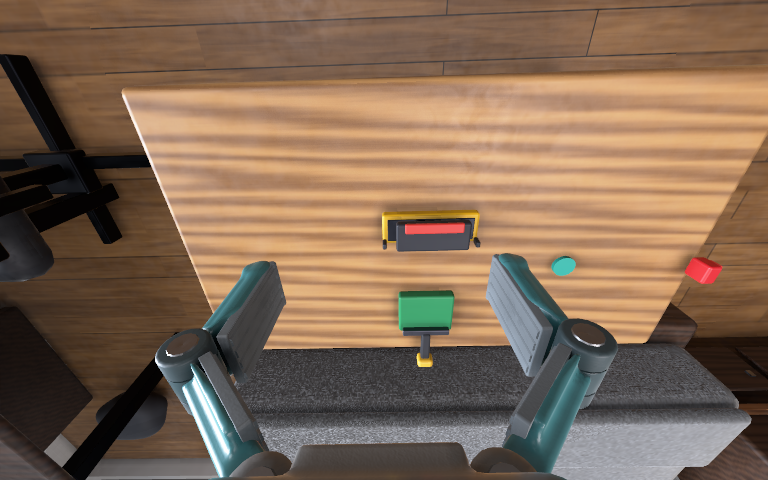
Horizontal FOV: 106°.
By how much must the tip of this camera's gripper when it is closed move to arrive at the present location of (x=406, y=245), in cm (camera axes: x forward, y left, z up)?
(37.3, -3.9, 0.8)

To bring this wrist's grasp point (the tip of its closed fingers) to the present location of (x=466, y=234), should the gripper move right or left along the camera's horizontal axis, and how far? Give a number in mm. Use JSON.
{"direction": "right", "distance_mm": 142}

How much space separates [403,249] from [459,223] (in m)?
0.106

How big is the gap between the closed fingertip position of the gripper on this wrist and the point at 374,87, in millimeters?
401

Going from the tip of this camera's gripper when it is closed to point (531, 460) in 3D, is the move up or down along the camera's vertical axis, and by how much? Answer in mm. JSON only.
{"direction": "down", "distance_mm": 32}

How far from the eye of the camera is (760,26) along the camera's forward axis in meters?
0.970

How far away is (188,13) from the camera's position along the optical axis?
96.2 centimetres

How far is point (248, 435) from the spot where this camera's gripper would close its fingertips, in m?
0.079

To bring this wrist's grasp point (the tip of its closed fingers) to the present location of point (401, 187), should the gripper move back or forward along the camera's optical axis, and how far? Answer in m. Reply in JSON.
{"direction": "forward", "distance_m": 0.387}

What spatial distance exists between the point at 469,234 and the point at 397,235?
0.124 m

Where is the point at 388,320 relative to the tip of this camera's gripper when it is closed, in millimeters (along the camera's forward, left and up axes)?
(544, -10, -172)

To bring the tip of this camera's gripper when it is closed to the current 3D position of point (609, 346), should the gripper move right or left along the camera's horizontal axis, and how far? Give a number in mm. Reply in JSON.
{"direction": "right", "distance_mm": 64}

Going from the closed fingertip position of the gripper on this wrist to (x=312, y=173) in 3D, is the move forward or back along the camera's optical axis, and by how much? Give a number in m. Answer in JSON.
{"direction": "forward", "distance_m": 0.376}

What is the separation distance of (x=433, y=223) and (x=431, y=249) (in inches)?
2.08

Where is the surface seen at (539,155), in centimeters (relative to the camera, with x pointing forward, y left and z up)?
(49.4, -26.6, 14.5)

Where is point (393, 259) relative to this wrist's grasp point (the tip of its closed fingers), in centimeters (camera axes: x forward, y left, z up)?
(46.2, -1.9, -2.2)

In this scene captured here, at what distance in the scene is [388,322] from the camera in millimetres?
683

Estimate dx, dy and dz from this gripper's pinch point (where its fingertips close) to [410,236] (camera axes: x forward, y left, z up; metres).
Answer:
(0.364, -0.046, 0.024)

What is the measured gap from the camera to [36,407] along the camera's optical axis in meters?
1.652

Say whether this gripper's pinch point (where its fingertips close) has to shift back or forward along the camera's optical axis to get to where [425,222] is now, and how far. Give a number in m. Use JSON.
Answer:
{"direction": "forward", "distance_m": 0.360}
